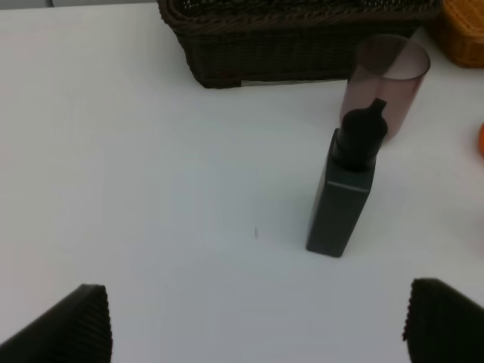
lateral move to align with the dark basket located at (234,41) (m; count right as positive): -0.013
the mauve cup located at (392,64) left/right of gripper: right
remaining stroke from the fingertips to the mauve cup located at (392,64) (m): 0.370
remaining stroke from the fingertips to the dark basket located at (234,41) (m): 0.386
